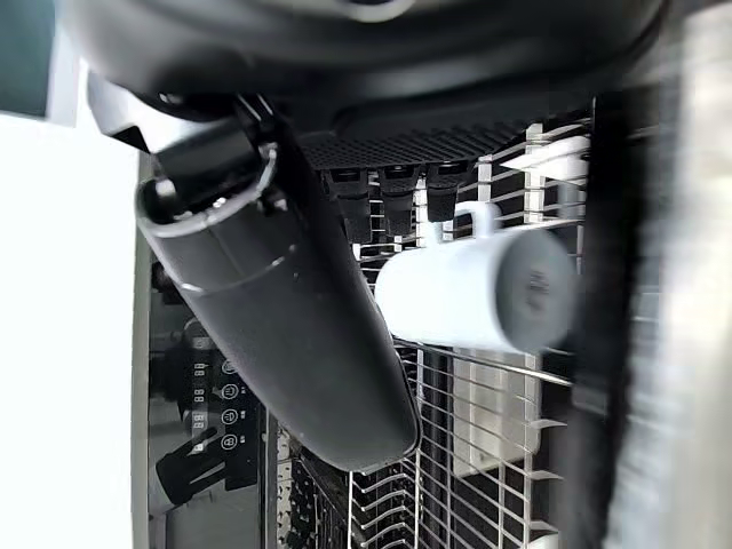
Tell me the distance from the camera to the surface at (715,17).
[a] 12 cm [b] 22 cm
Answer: a
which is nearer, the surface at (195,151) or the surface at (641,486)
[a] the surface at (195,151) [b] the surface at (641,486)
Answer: a
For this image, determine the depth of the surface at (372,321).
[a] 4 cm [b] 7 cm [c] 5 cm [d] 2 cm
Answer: b
